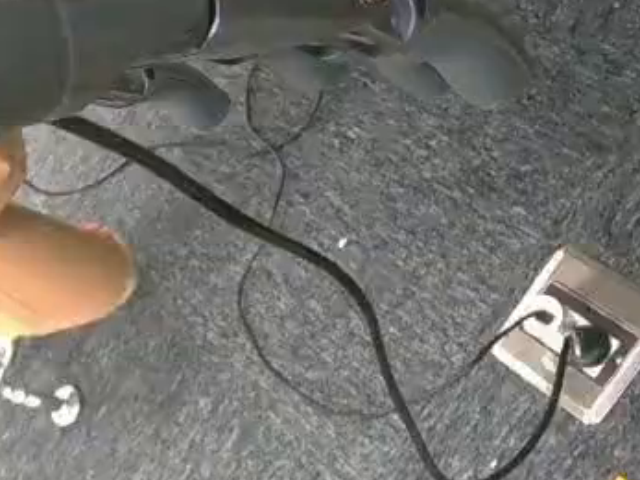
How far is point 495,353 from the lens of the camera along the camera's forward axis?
0.719 meters

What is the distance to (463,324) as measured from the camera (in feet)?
2.449

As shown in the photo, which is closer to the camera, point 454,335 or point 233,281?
point 454,335

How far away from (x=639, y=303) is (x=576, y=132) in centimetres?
17.6

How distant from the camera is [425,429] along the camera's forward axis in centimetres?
73.5

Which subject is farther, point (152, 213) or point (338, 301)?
point (152, 213)

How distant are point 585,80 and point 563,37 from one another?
55 mm

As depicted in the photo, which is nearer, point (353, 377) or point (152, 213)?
point (353, 377)

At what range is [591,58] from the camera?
2.482 feet

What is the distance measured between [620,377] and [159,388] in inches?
20.91

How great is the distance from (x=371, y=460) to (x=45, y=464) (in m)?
0.483

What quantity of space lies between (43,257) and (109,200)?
1.060 feet

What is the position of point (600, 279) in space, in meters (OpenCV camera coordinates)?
(0.245, 0.035, 0.685)

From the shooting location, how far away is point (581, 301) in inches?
27.05

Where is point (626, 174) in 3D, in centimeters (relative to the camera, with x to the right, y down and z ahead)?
(27.2, -5.7, 70.4)

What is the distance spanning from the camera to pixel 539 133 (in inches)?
30.01

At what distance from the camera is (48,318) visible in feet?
2.828

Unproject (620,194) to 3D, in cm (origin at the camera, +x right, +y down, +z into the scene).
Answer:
(26.7, -3.9, 70.1)

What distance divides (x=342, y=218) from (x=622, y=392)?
0.347 metres

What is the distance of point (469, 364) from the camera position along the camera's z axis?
0.731 meters

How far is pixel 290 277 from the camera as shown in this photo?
878mm
